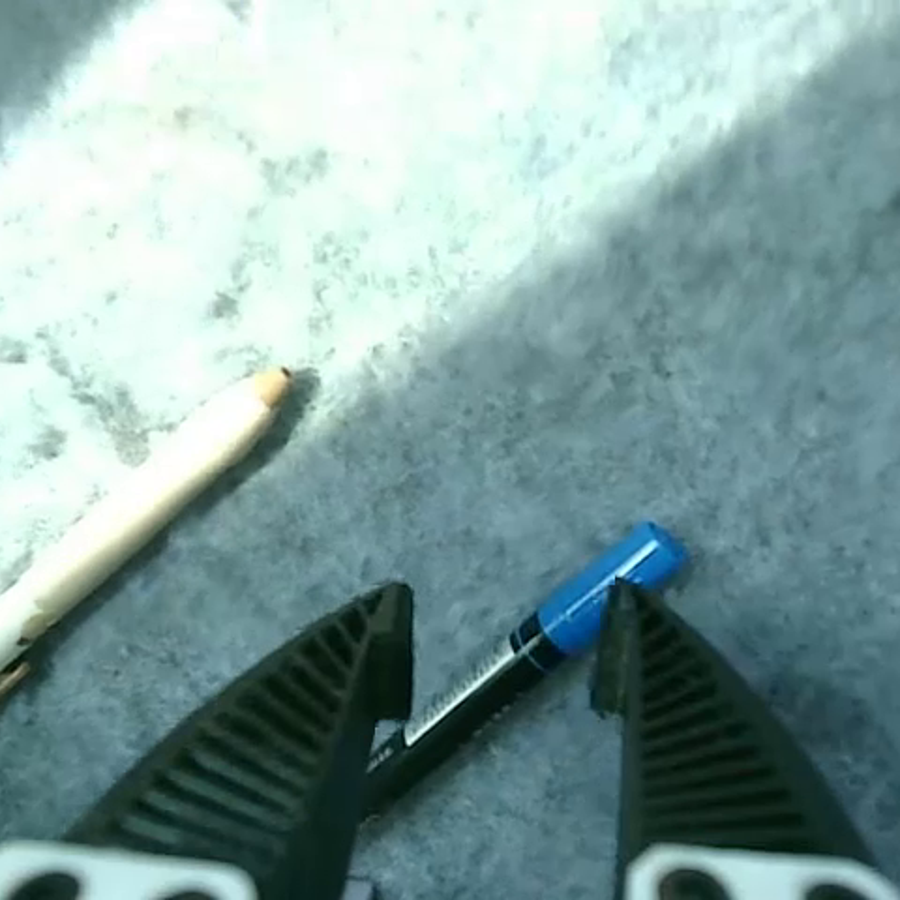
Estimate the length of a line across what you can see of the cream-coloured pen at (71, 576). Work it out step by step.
Physical size: about 1.2 cm
Edges: (45, 550), (89, 595)
Size in pixels = sqrt((89 - 45)^2 + (595 - 550)^2) = 63 px
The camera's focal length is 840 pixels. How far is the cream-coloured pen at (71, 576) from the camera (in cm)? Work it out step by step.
Distance = focal length * physical size / size in pixels = 840 * 1.2 / 63 = 16.0 cm
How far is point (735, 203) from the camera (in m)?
0.129
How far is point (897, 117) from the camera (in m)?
0.122
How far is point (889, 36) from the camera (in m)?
0.120
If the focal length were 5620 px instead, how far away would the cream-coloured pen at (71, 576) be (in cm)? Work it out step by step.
Distance = focal length * physical size / size in pixels = 5620 * 1.2 / 63 = 107.0 cm
